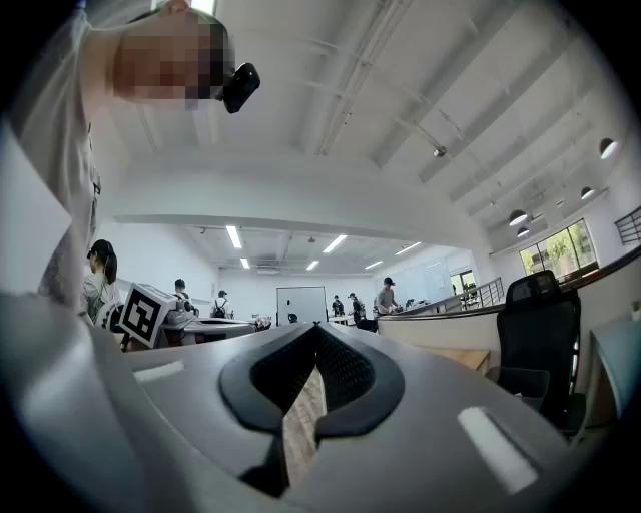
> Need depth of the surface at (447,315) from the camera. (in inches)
I'd say 38.3 in.
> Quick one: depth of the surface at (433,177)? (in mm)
3058 mm from the camera.
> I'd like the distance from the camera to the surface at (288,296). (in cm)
About 357.9 cm from the camera.
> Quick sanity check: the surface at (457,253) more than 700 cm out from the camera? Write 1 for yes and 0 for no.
0
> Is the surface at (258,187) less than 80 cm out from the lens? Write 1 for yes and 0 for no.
0
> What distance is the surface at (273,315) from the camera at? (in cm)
About 547.7 cm from the camera.
